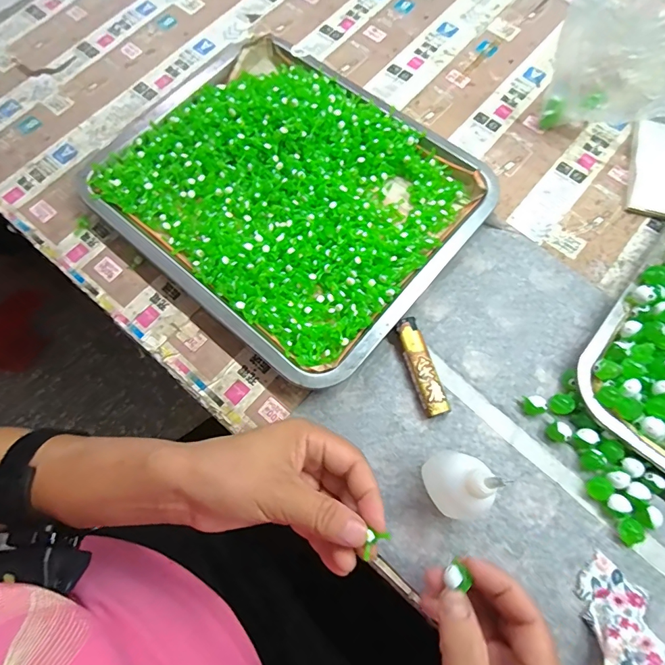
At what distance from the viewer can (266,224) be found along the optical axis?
14.31 inches

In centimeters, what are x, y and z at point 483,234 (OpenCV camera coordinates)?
(13.5, -8.8, 37.0)

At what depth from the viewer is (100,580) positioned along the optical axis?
1.004 ft

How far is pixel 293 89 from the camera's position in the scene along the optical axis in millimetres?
384

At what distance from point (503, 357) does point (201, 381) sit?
24.5 centimetres

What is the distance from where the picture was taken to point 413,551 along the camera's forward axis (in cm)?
29.0

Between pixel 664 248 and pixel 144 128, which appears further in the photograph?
pixel 144 128

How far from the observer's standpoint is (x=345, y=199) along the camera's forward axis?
365 mm

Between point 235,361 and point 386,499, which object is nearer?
point 386,499

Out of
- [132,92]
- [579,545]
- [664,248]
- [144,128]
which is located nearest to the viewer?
[579,545]

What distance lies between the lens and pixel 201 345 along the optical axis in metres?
0.341

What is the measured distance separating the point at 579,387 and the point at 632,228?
6.78 inches

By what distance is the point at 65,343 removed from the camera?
41.29 inches

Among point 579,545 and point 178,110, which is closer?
point 579,545

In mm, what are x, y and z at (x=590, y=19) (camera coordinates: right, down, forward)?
(197, -239, 316)

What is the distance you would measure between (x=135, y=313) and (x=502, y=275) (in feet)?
1.040

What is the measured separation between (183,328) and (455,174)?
0.278 meters

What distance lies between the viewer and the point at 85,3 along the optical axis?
49.3 cm

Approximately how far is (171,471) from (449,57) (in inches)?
18.94

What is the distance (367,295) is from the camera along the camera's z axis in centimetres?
33.1

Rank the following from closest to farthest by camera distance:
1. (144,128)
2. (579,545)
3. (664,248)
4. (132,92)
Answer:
1. (579,545)
2. (664,248)
3. (144,128)
4. (132,92)

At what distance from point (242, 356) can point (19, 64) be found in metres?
0.436

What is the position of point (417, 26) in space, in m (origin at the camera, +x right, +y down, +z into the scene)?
(0.094, -0.341, 0.460)
